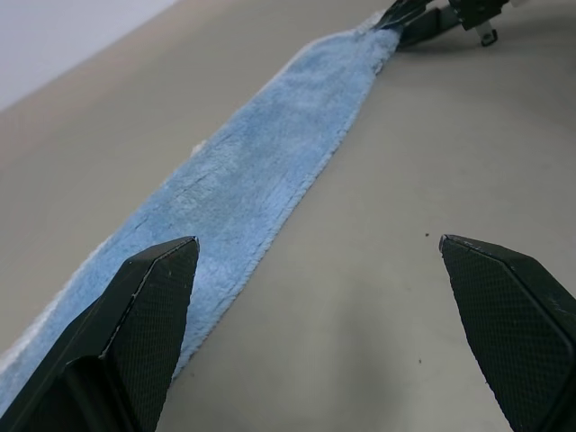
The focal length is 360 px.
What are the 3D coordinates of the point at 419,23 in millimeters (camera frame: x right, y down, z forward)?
(108, -159, 287)

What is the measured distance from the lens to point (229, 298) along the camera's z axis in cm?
17.3

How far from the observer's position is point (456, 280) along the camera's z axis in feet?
0.32

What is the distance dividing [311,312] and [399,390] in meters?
0.05

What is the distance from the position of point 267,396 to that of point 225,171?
0.15 m

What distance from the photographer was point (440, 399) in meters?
0.12

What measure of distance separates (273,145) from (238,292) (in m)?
0.12

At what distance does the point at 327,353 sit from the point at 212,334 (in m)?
0.05

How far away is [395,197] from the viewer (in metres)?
0.19

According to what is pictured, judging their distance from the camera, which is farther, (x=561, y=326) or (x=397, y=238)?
(x=397, y=238)

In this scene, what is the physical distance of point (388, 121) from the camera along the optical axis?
231 millimetres

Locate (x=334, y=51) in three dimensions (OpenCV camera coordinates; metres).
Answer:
(0.041, -0.148, 0.315)

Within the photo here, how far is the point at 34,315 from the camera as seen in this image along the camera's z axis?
19.2 centimetres

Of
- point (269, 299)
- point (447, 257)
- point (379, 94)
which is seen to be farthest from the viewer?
point (379, 94)

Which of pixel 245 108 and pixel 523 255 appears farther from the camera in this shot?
pixel 245 108

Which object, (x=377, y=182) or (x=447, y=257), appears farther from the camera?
(x=377, y=182)

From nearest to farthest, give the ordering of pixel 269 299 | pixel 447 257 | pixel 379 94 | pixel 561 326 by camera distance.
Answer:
pixel 561 326 < pixel 447 257 < pixel 269 299 < pixel 379 94

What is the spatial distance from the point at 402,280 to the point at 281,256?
60 mm

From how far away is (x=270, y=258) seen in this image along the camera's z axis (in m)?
0.18

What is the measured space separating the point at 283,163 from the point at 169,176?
0.08m

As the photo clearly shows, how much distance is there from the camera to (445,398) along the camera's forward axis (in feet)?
0.40

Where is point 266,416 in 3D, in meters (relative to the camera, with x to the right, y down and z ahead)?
(-0.008, 0.075, 0.133)

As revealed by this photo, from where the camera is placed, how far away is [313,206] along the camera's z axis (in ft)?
0.65
